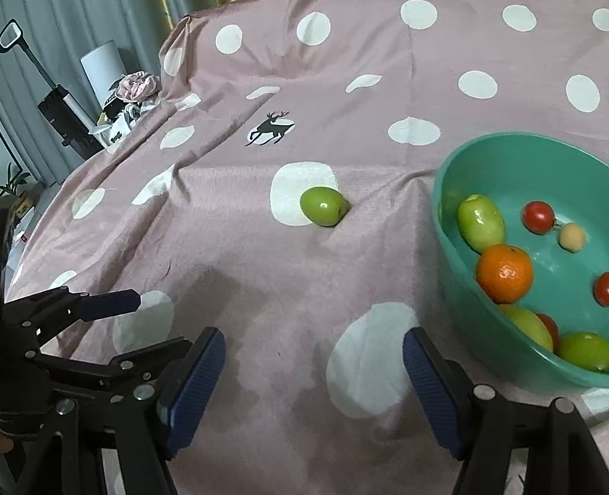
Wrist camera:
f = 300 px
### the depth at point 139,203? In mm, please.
307 mm

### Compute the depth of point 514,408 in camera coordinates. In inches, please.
2.3 in

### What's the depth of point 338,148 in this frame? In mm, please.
341 mm

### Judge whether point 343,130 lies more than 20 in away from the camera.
no

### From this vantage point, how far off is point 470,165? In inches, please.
7.6 in

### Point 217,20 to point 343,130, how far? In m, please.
0.451 m

